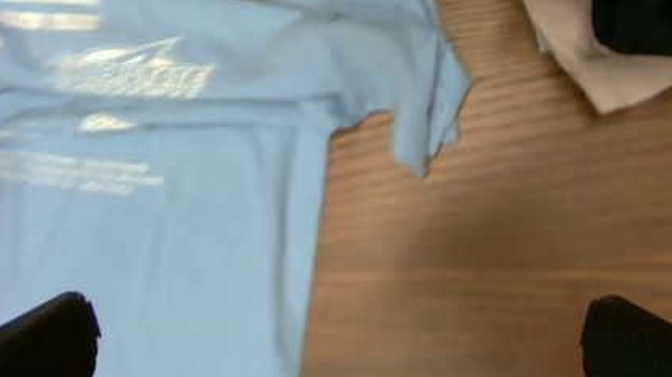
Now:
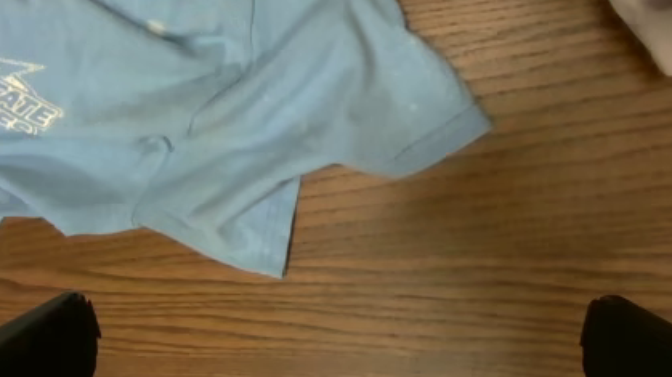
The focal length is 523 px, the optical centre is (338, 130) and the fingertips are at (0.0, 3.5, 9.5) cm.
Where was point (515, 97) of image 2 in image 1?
[484, 133]
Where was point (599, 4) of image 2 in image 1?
[547, 58]
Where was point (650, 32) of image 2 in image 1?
[585, 79]
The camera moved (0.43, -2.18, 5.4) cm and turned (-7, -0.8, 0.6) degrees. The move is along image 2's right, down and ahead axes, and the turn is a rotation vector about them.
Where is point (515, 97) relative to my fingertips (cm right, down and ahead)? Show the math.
In image 1: (484, 133)
Lens distortion: small
Corrected for the turn = (484, 133) rotated by (7, 0.8, -0.6) degrees = (493, 67)
Shift in y = 67 - 97 = -30 px
Pixels from centre = 67 - 130 = -63 px
Depth = (focal length * move down - pixels from centre * move ahead) / shift = (523 * (-2.18) - (-63) * 5.4) / (-30) = (-1140.14 - (-340.2)) / (-30) = -799.94 / (-30) = 26.7 cm
Right of the camera = (x - centre x) * depth / focal length = (515 - 338) * 26.7 / 523 = 9.0 cm
Down from the camera = (y - centre y) * depth / focal length = (97 - 130) * 26.7 / 523 = -1.7 cm
Offset = (right, down, depth) - fingertips = (9.0, -1.7, 26.7) - (0.0, 3.5, 9.5) = (9.0, -5.2, 17.2) cm
If I closed now, would that point be between the fingertips? no
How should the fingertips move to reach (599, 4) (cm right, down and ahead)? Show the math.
In image 1: (547, 58)
Lens distortion: small
Corrected for the turn = (547, 58) rotated by (7, 0.8, -0.6) degrees = (560, -12)
Shift in x = 560 - 599 = -39 px
Pixels from centre = 560 - 338 = 222 px
Depth = (focal length * move right - pixels from centre * move ahead) / shift = (523 * 0.43 - 222 * 5.4) / (-39) = (224.89 - 1198.8) / (-39) = -973.91 / (-39) = 25.0 cm
Right of the camera = (x - centre x) * depth / focal length = (599 - 338) * 25.0 / 523 = 12.5 cm
Down from the camera = (y - centre y) * depth / focal length = (4 - 130) * 25.0 / 523 = -6.0 cm
Offset = (right, down, depth) - fingertips = (12.5, -6.0, 25.0) - (0.0, 3.5, 9.5) = (12.5, -9.5, 15.5) cm
If I closed now, would that point be between the fingertips? no
